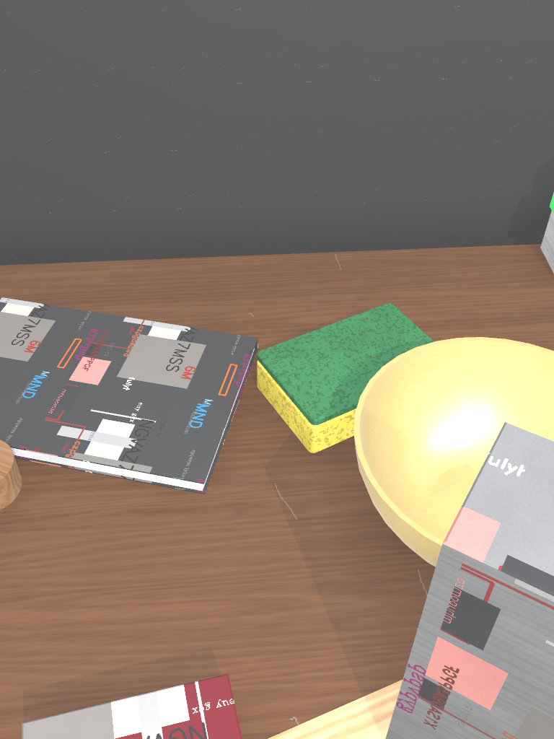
the book at (118, 392) depth	0.492m.
the sponge at (332, 372) camera depth	0.479m.
point (373, 455) depth from viewpoint	0.429m.
foreground pick, point (436, 331) vs the bowl at (445, 427)	The bowl at (445, 427).
point (403, 481) depth estimate	0.444m.
